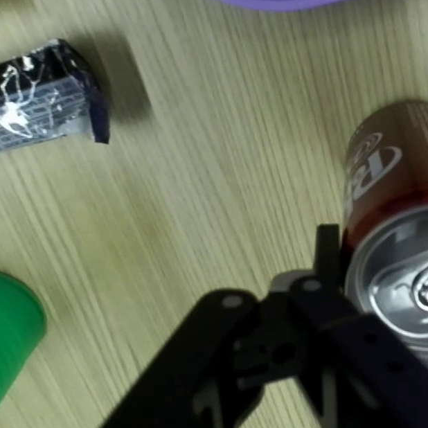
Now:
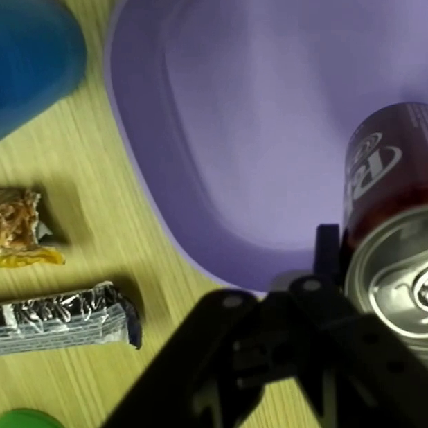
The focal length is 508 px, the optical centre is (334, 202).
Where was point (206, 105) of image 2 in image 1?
out of view
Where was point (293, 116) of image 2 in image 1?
out of view
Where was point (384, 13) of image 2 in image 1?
out of view
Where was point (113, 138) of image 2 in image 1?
out of view
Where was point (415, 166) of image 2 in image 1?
moved
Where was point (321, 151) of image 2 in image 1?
out of view
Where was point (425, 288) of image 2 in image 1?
moved
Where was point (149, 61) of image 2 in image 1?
out of view
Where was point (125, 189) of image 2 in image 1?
out of view
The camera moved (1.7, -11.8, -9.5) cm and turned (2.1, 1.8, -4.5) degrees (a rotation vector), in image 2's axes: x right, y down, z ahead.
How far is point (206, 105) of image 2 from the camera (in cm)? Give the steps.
Match in image 1: out of view, so can't triangulate
Estimated depth ~ 27.2 cm
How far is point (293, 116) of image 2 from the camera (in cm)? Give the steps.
Match in image 1: out of view, so can't triangulate
Estimated depth ~ 27.3 cm
